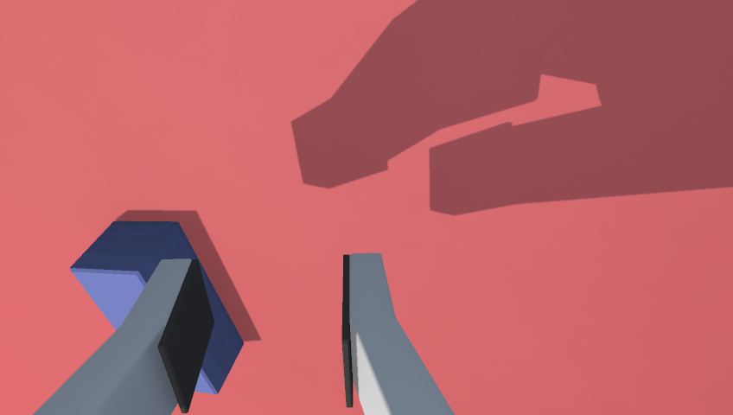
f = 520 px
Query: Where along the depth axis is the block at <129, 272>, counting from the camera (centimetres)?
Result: 17.1 cm
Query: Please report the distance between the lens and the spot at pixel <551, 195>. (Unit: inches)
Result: 5.6 in
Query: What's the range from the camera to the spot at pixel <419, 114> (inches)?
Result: 5.4 in
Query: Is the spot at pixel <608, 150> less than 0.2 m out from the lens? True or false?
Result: true
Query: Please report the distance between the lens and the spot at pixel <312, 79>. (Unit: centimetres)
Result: 13.8 cm
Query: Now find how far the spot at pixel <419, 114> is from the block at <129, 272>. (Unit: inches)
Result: 4.3 in
